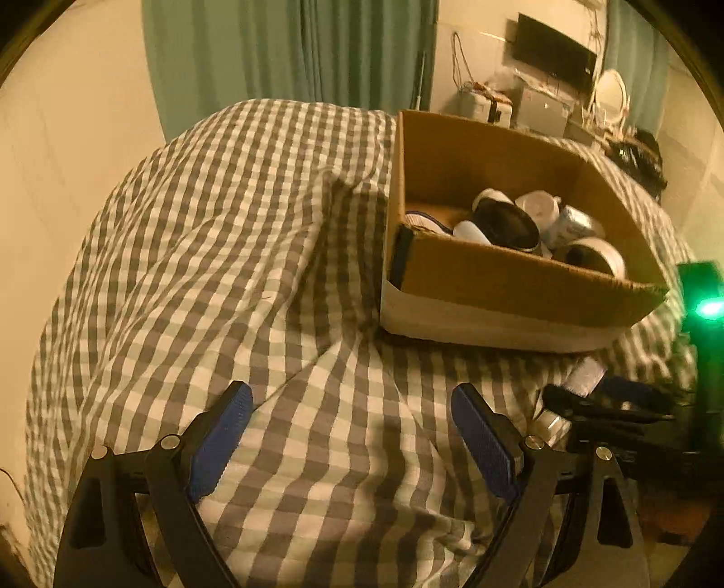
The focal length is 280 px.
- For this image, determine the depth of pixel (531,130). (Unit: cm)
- 125.3 centimetres, roughly.
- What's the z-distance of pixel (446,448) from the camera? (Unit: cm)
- 14.7 centimetres, roughly.
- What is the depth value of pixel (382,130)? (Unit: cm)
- Roughly 31.0 centimetres from the viewpoint.
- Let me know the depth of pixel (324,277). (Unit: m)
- Approximately 0.214 metres.
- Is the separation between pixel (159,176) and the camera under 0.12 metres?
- no
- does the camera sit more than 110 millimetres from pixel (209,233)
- yes
